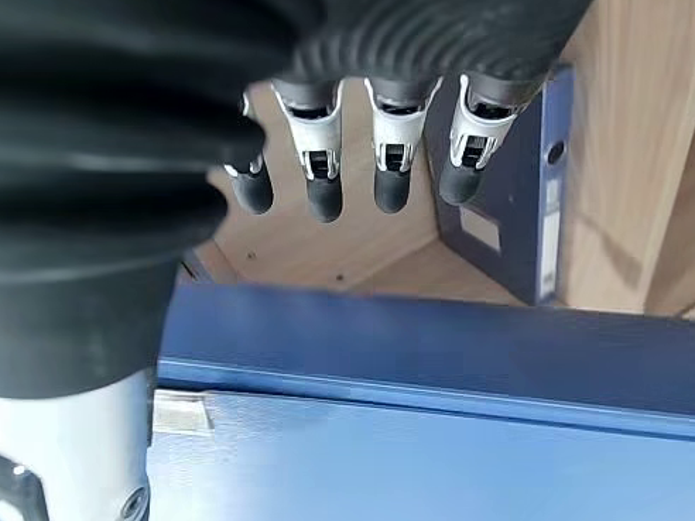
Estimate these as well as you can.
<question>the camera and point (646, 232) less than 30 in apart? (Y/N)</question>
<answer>Y</answer>
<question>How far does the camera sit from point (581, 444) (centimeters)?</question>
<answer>Approximately 12.5 cm.</answer>
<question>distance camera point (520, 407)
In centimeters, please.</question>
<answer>Roughly 12.0 cm from the viewpoint.</answer>
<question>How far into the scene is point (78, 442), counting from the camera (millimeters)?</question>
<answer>I'd estimate 71 mm.</answer>
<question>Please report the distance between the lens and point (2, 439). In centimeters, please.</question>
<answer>The camera is 6.7 cm from point (2, 439).</answer>
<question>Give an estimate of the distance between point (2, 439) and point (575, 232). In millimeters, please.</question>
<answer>Around 598 mm, point to point.</answer>
